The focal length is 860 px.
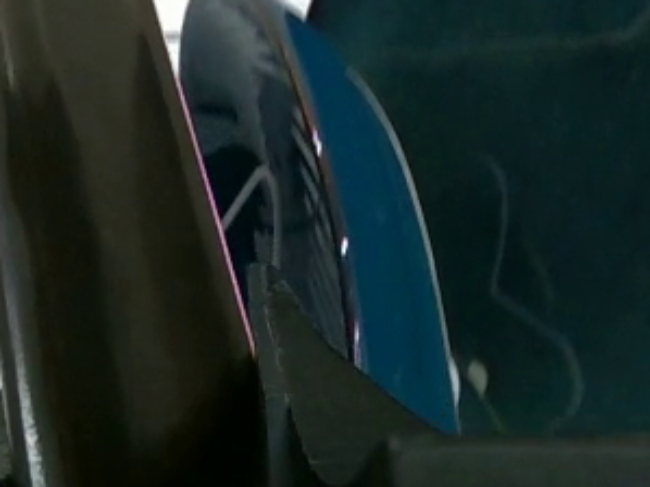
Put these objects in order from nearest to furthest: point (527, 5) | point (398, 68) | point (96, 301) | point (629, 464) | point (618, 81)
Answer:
point (629, 464), point (96, 301), point (618, 81), point (527, 5), point (398, 68)

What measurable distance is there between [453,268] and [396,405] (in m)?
0.206

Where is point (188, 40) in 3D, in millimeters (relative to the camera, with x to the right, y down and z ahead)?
(-42, -63, 259)

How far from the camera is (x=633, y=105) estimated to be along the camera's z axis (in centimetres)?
20.0

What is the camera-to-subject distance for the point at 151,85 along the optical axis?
119 millimetres

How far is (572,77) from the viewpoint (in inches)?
8.64

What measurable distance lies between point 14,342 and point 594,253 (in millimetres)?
181

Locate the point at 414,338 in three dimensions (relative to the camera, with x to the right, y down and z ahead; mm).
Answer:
(19, 21, 195)

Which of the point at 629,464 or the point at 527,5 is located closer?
the point at 629,464

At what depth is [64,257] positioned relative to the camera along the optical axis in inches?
3.31

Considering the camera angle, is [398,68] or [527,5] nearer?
[527,5]

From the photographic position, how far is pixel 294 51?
204 mm

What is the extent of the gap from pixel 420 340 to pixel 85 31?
0.370ft

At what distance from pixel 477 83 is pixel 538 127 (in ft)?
0.089

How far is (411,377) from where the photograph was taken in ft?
0.636

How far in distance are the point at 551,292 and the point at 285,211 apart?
84mm

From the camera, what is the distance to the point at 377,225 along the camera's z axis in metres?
0.194

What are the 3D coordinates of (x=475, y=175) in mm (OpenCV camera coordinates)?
(47, -22, 277)

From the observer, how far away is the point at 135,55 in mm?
119

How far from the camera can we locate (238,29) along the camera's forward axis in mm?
226

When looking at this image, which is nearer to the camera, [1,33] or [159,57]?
[1,33]

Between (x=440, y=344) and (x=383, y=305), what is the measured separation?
0.71 inches

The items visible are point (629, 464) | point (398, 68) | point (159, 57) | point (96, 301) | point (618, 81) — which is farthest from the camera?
point (398, 68)
